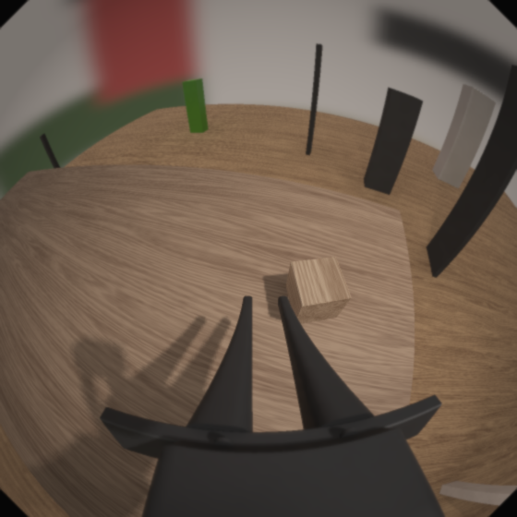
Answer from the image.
(1) How far should the hand move laterally to line up with the cube? (Unit: m) No need to be exact. Count left as positive.
Solution: -0.05
(2) Across and up/down, how far is the spot at pixel (x=397, y=333) from where the TCP is pointing? (Unit: m) No need to be exact. Count left and up as positive.
Solution: -0.17, -0.08
(3) How much space is there between your fingertips and the spot at pixel (x=116, y=337)? (Unit: m) No need to be exact.
Solution: 0.20
(4) Robot, how far are your fingertips from the spot at pixel (x=81, y=345)? (Unit: m) No need to be exact.
Solution: 0.26
(5) How far must I push the gripper forward so the fingertips line up with the cube? (Unit: m) No need to be exact.
Solution: 0.04
(6) How far ahead of the fingertips is the spot at pixel (x=397, y=333), measured along the gripper's pointing direction? (Unit: m) No need to be exact.
Solution: 0.04
